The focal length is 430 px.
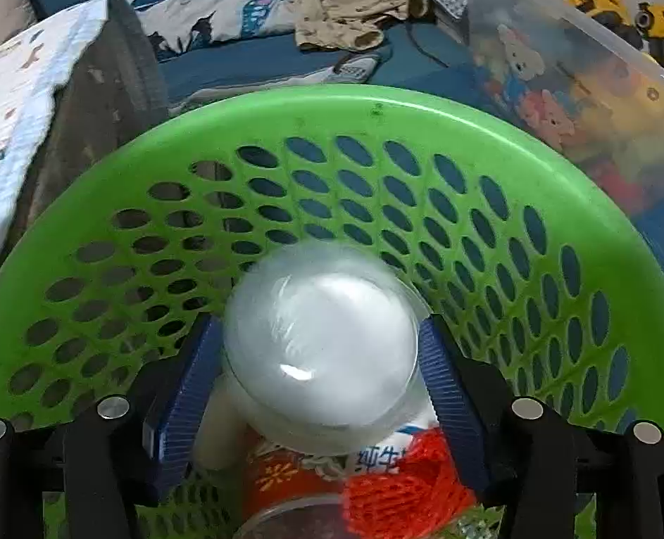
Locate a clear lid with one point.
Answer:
[294,512]

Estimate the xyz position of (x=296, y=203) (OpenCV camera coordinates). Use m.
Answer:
(-0.019, -0.035, 0.228)

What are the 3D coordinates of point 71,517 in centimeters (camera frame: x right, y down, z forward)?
(-3.7, 3.8, 4.7)

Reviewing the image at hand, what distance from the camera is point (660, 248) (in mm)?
440

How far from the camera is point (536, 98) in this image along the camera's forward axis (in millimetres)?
495

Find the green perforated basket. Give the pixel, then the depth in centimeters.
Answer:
[584,251], 14.6 centimeters

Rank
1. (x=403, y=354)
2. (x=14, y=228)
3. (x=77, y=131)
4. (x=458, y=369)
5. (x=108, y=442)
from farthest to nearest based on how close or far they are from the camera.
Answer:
(x=77, y=131) → (x=14, y=228) → (x=403, y=354) → (x=458, y=369) → (x=108, y=442)

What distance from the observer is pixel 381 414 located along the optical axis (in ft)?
0.371

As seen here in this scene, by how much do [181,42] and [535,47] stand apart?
2.510ft

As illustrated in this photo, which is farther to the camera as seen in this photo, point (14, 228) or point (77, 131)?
point (77, 131)

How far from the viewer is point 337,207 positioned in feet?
0.755

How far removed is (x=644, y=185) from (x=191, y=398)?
528 millimetres

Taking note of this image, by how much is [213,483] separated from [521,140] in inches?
11.40

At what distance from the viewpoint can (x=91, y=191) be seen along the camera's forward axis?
167 mm

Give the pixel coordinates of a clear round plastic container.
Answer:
(319, 343)

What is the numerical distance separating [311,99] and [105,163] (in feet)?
0.321

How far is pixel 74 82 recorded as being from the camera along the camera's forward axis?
280mm

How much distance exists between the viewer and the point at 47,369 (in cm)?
16.2

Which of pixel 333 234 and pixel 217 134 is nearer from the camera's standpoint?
pixel 217 134

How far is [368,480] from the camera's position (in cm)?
21.3
